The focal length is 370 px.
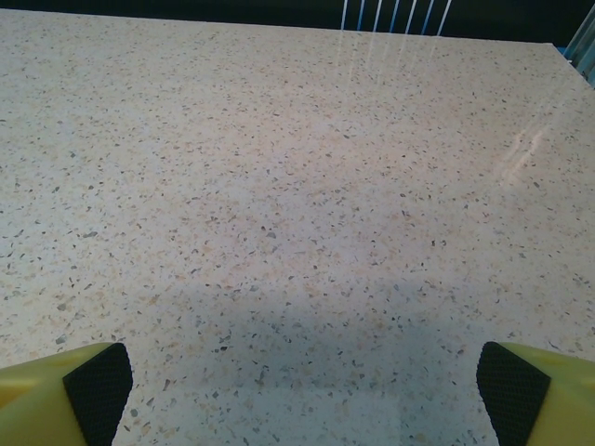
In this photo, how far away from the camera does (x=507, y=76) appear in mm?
346

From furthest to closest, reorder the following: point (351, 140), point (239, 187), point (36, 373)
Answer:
1. point (351, 140)
2. point (239, 187)
3. point (36, 373)

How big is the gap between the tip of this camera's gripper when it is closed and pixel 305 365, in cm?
7.8

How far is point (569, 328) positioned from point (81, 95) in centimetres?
36.2

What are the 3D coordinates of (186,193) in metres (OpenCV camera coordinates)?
(-0.070, -0.021, 0.227)

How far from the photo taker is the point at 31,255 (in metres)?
0.192

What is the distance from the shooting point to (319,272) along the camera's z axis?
19.7cm

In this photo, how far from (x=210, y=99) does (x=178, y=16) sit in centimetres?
18.4

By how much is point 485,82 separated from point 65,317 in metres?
0.376

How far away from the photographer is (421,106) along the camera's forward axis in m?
0.304

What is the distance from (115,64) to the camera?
317mm

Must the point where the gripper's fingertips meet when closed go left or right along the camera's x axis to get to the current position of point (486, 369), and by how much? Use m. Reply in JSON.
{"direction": "right", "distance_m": 0.045}

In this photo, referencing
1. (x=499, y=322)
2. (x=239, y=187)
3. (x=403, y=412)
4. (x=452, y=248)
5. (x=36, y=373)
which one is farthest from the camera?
(x=239, y=187)

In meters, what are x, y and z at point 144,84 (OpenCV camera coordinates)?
(-0.128, -0.118, 0.300)

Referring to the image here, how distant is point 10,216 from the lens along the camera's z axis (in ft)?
0.680

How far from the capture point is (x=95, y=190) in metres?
0.224

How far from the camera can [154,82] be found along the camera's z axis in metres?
0.303

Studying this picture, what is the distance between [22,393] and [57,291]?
0.434 ft

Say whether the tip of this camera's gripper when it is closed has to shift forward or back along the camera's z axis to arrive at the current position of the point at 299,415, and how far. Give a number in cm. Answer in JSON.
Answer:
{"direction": "forward", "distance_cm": 5.9}

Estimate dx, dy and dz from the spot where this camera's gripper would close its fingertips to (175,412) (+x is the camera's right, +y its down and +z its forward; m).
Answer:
(-0.053, 0.042, 0.057)

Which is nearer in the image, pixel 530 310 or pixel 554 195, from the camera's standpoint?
pixel 530 310

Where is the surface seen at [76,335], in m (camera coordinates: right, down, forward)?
(-0.103, 0.051, 0.167)

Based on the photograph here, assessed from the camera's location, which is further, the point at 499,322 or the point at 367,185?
the point at 367,185

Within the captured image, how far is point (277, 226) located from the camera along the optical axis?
21.5 cm

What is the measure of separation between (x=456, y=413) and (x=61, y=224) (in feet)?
0.741

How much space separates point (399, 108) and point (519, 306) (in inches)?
7.12

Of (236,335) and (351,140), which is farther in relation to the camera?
(351,140)
